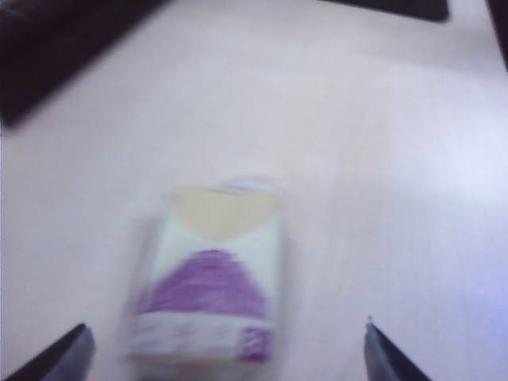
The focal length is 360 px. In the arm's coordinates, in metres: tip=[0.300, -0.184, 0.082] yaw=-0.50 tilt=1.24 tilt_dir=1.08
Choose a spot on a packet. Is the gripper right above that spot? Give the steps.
Packet: pixel (210, 274)
Spot straight below the gripper: (232, 368)
Offset right in the image ~ -0.010 m
Offset up in the image ~ 0.032 m
Image right, in the arm's axes = (cos(yaw), sin(yaw)) = (cos(-0.50), sin(-0.50)) = (0.878, -0.479)
Image up, in the arm's axes = (-sin(yaw), cos(yaw)) = (0.479, 0.878)
Move = offset right * image right + offset up * image up = -0.010 * (0.878, -0.479) + 0.032 * (0.479, 0.878) = (0.007, 0.033) m
Target = tip + move = (0.300, -0.184) + (0.007, 0.033) = (0.307, -0.151) m
Length of the move = sqrt(0.007**2 + 0.033**2) = 0.034 m
Lined up (within 0.02 m)? 0.034 >= 0.02, so no
